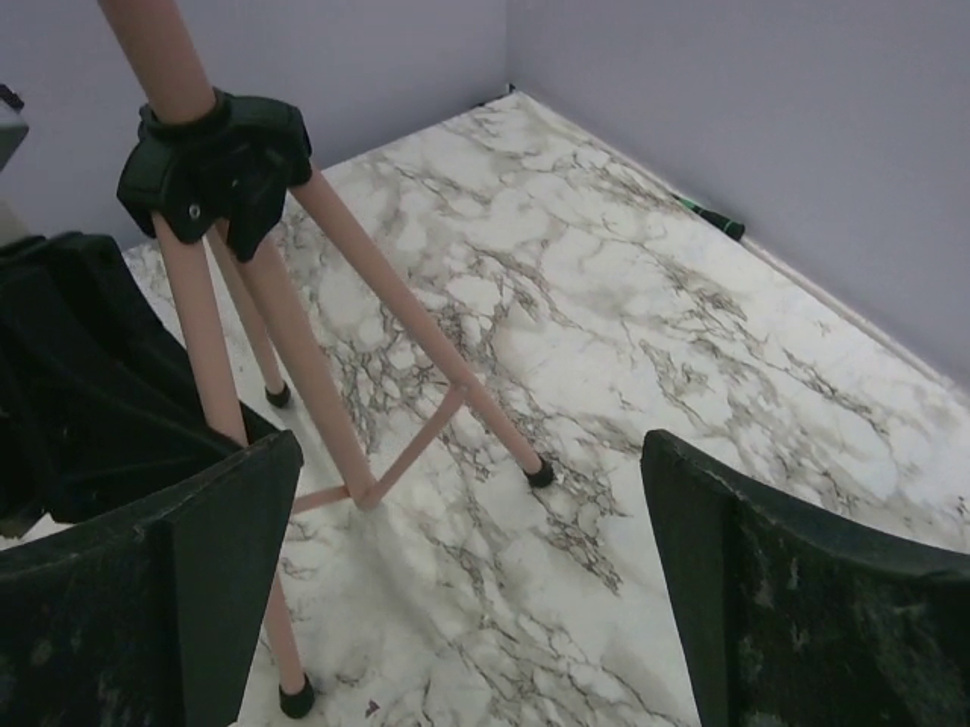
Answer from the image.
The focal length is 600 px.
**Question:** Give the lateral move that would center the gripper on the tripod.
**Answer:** 83 millimetres left

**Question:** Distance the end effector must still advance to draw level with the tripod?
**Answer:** 92 millimetres

